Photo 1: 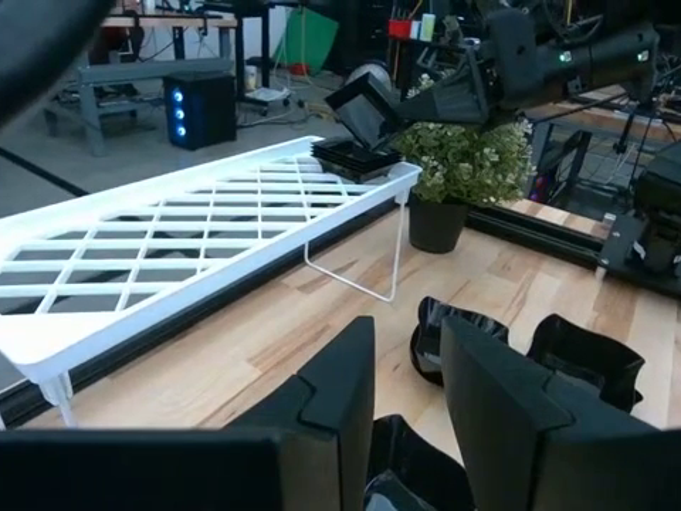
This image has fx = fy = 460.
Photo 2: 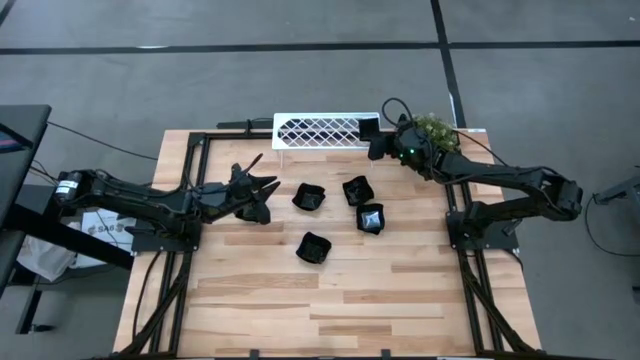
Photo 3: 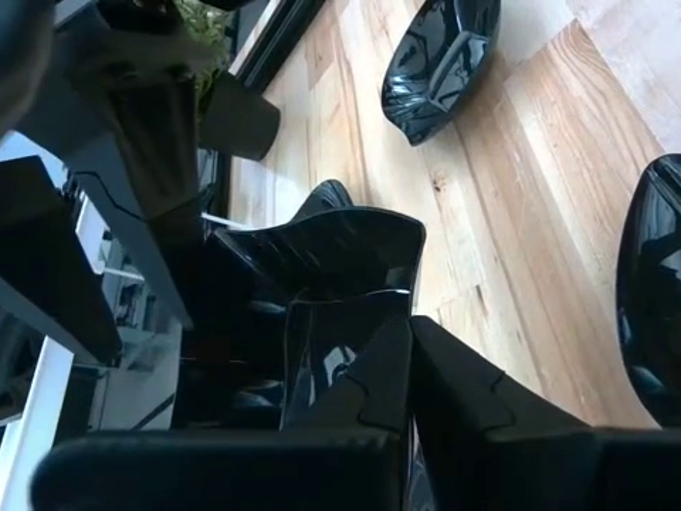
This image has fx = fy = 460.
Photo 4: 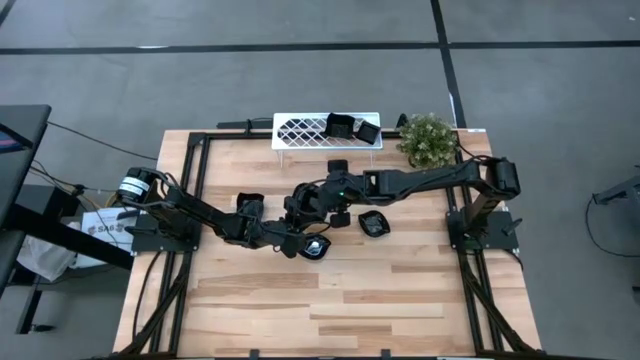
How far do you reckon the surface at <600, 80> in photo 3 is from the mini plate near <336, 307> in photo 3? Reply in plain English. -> Taking depth into account, the surface at <600, 80> in photo 3 and the mini plate near <336, 307> in photo 3 are 14.8 cm apart.
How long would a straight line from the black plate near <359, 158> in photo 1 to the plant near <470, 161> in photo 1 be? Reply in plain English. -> The straight-line distance between the black plate near <359, 158> in photo 1 and the plant near <470, 161> in photo 1 is 15.4 cm.
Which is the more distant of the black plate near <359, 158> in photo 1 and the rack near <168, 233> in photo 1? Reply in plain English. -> Comparing the black plate near <359, 158> in photo 1 with the rack near <168, 233> in photo 1, the object at greater depth is the black plate.
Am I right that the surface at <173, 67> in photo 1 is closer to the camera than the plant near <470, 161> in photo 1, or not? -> nope
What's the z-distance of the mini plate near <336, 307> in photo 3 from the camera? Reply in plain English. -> Measured from the camera, the mini plate near <336, 307> in photo 3 is 15.4 cm away.
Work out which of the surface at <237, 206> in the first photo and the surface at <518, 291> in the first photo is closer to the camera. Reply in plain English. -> Of the surface at <237, 206> in the first photo and the surface at <518, 291> in the first photo, the camera is closer to the surface at <237, 206> in the first photo.
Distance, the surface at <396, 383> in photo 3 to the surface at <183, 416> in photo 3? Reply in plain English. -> The actual distance between the surface at <396, 383> in photo 3 and the surface at <183, 416> in photo 3 is close to 10.6 cm.
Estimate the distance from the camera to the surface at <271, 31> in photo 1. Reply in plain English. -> The distance between the camera and the surface at <271, 31> in photo 1 comes out to 409.4 cm.
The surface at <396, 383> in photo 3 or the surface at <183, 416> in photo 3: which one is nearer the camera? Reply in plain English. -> Checking the surface at <396, 383> in photo 3 against the surface at <183, 416> in photo 3, the one with less depth is the surface at <396, 383> in photo 3.
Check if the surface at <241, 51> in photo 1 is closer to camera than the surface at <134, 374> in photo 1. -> nope
